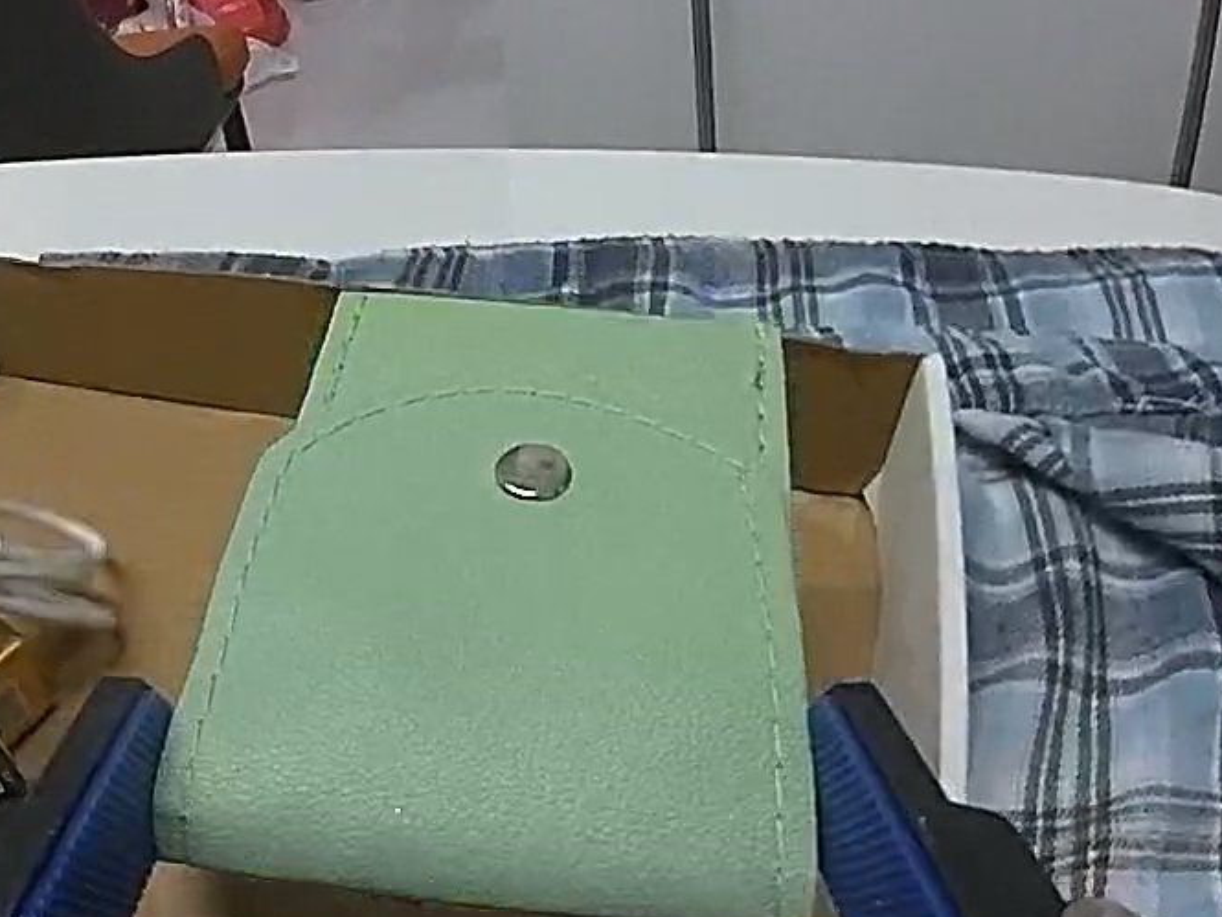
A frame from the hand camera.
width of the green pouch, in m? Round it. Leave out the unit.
0.07
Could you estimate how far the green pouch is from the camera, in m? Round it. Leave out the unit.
0.12
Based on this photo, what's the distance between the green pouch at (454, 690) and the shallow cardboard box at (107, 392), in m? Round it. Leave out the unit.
0.19
